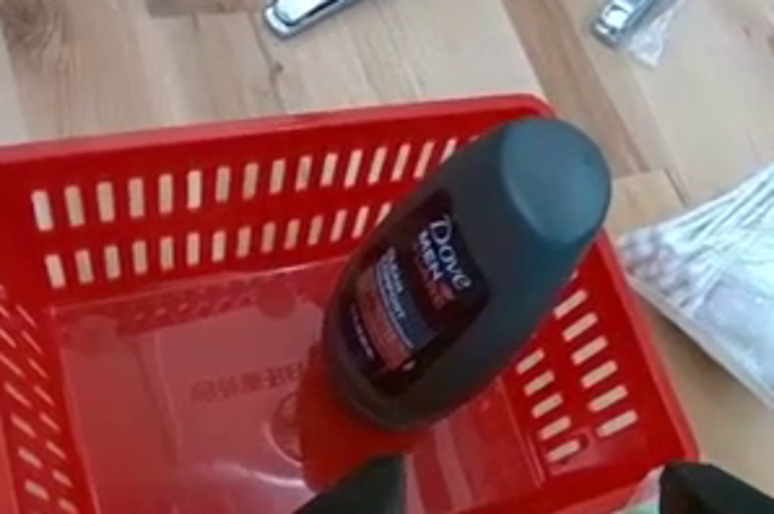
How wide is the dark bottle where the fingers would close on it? 4.1cm
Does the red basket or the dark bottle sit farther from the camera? The red basket
